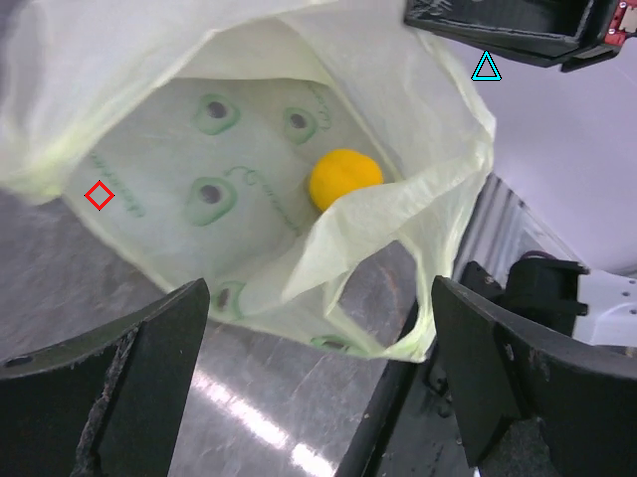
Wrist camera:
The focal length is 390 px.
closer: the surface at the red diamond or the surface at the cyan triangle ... the surface at the red diamond
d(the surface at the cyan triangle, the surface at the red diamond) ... 53 cm
